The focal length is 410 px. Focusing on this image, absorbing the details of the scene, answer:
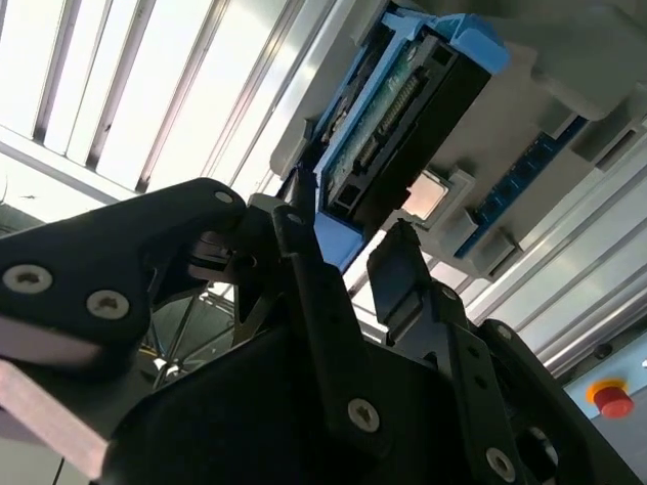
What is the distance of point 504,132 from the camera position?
0.28m

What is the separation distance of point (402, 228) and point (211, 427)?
10.4cm

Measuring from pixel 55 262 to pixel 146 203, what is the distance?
0.03 metres

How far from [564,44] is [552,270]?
0.27 m

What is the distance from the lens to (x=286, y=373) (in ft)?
0.24

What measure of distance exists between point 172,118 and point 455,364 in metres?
0.27

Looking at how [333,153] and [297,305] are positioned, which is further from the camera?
[333,153]

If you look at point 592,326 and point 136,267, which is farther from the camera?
point 592,326

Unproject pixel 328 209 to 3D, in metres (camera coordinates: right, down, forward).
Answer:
(0.002, -0.012, 0.151)

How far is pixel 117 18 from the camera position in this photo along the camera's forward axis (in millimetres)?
257

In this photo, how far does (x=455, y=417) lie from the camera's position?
7.6 cm

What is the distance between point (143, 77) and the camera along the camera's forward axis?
27.6 centimetres

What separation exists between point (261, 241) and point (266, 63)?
20.2 cm

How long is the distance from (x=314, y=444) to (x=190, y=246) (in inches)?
2.25

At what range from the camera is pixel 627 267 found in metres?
0.35

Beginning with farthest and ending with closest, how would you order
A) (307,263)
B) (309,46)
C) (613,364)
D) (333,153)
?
(613,364), (309,46), (333,153), (307,263)

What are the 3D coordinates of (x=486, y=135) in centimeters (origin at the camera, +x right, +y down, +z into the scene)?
(11.4, -7.5, 28.3)

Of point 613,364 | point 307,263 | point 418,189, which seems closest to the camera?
point 307,263

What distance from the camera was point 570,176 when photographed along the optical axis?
301 mm

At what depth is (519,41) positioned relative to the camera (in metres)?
0.16

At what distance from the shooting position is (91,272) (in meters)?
0.07

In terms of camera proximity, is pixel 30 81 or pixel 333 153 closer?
pixel 333 153

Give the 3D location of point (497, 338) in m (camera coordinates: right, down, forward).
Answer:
(0.048, 0.026, 0.112)
